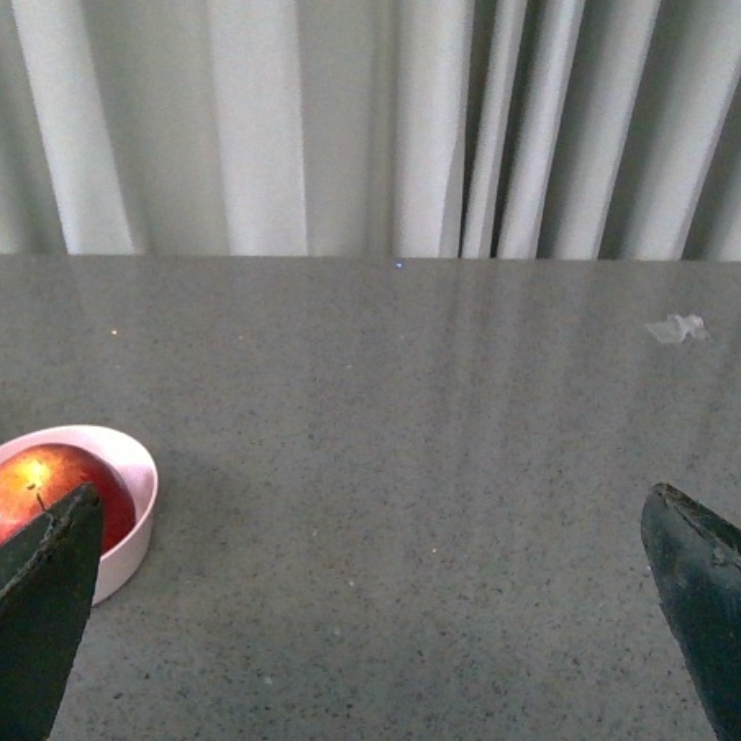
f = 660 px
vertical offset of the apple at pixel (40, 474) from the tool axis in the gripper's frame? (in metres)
Move 0.145 metres down.
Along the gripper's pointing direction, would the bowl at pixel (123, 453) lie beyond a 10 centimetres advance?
Yes.
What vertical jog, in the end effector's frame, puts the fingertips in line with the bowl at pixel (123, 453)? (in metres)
You'd move 0.192 metres down.
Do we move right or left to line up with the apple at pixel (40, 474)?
Left, no doubt.
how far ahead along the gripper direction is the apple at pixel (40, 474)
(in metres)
0.176 metres along the approach axis.
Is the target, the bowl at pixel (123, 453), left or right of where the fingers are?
left
